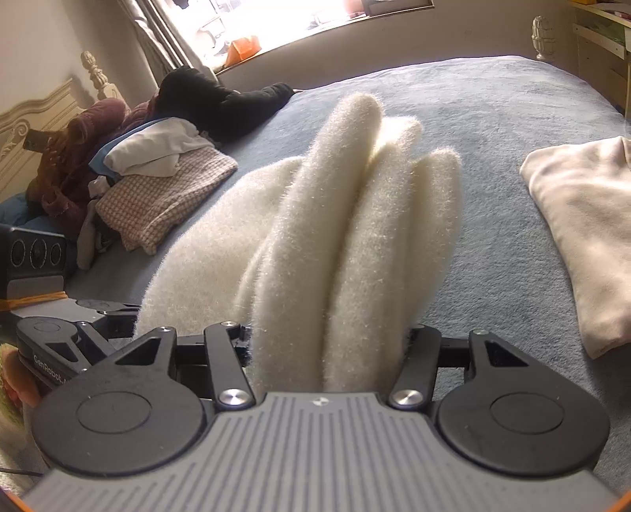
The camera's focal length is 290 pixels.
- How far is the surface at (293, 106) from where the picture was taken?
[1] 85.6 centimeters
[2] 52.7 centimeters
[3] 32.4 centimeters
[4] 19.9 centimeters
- 1
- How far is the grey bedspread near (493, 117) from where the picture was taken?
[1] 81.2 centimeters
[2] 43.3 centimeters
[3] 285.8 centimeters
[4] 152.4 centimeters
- 2
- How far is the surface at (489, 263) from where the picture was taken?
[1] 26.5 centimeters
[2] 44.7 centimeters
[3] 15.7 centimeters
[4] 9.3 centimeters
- 1
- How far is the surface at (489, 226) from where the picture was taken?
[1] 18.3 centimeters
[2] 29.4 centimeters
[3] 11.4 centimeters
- 2
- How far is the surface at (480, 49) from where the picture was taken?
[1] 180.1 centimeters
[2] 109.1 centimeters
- 2
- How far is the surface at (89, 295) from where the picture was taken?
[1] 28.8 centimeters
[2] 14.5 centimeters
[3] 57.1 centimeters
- 3
